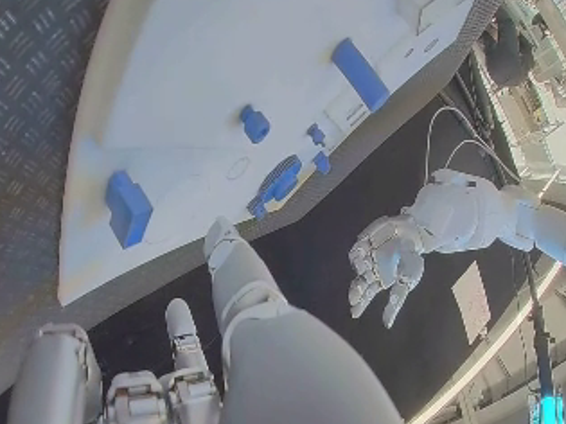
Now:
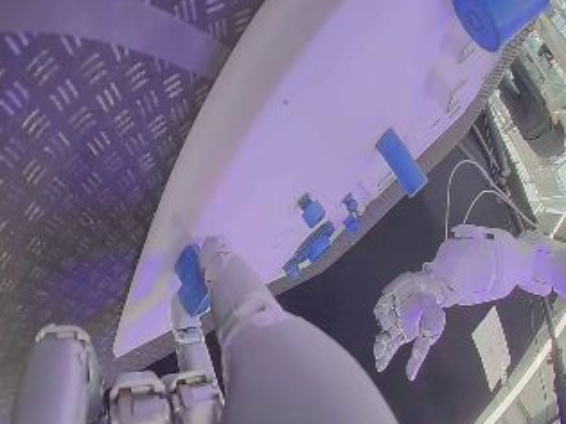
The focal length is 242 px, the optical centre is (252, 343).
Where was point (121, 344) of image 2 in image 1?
[65, 290]
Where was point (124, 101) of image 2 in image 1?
[19, 23]
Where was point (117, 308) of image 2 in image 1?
[53, 249]
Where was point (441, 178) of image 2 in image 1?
[420, 123]
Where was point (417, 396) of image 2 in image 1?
[394, 344]
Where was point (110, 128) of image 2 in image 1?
[8, 53]
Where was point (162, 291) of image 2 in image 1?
[95, 226]
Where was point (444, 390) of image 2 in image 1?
[422, 340]
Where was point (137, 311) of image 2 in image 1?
[75, 251]
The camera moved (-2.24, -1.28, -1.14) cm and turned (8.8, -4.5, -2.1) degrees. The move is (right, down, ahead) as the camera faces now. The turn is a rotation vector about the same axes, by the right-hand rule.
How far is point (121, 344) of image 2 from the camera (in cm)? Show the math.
Same point in image 1: (65, 290)
Lens distortion: too large to triangulate
Depth ≈ 16.7 cm
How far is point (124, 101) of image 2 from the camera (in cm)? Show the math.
Same point in image 1: (19, 23)
Lens distortion: too large to triangulate
Depth ≈ 4.9 cm
